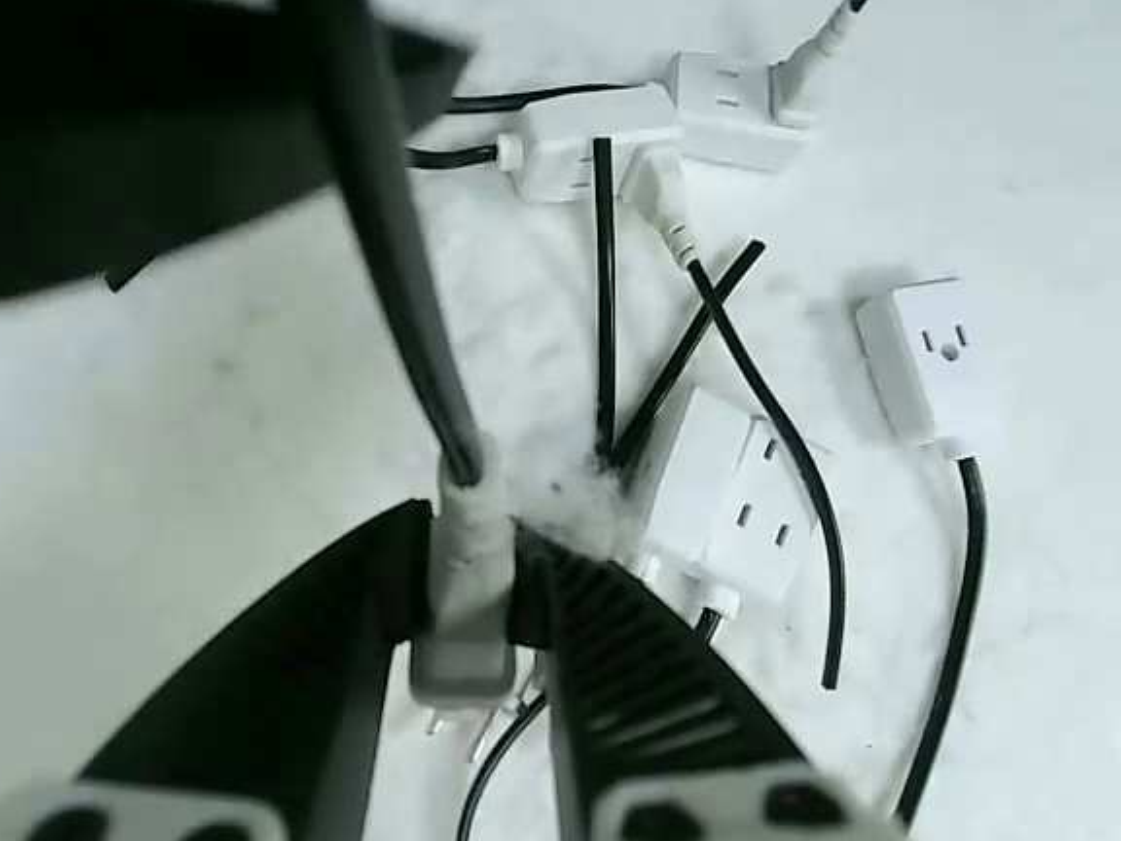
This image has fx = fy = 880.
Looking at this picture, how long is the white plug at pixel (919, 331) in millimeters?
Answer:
~55 mm
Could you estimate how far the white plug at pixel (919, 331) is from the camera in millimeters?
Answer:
~274 mm
